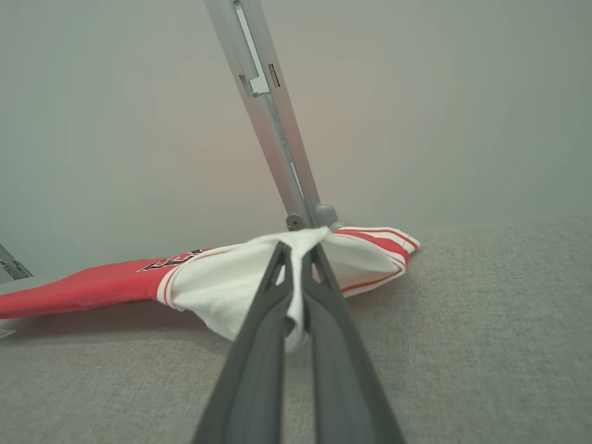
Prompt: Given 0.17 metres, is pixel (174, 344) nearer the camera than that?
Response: Nope

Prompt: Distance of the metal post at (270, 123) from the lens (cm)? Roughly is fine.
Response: Close to 51 centimetres.

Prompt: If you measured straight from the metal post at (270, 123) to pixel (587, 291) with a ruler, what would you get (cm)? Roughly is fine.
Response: My estimate is 44 centimetres.

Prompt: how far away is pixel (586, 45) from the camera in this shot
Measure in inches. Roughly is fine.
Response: That's 15 inches.

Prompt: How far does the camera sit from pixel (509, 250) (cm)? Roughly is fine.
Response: About 23 centimetres from the camera.

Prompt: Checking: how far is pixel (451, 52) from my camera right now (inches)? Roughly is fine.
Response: Roughly 16 inches.

